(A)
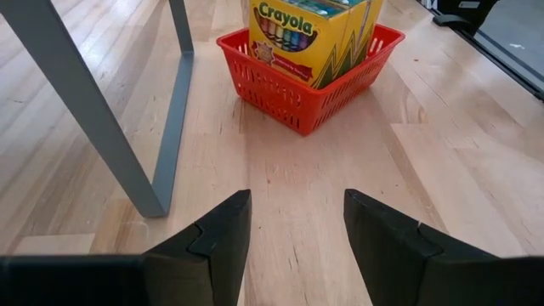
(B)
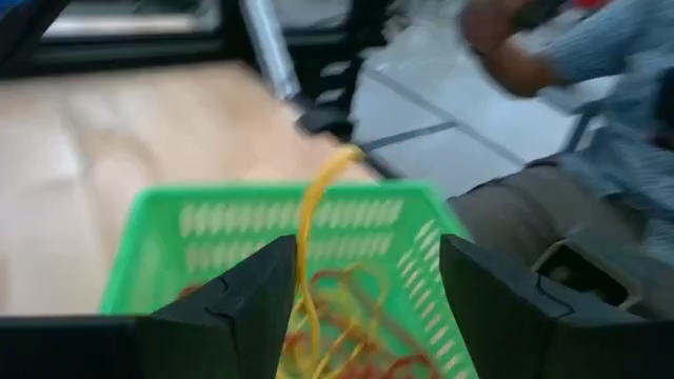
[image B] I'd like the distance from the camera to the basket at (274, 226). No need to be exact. around 19 centimetres
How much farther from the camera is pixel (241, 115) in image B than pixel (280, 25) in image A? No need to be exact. 14 centimetres
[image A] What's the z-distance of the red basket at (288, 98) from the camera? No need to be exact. around 22 centimetres
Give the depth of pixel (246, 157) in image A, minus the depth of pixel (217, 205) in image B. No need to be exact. 6 centimetres
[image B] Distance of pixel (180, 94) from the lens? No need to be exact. around 35 centimetres
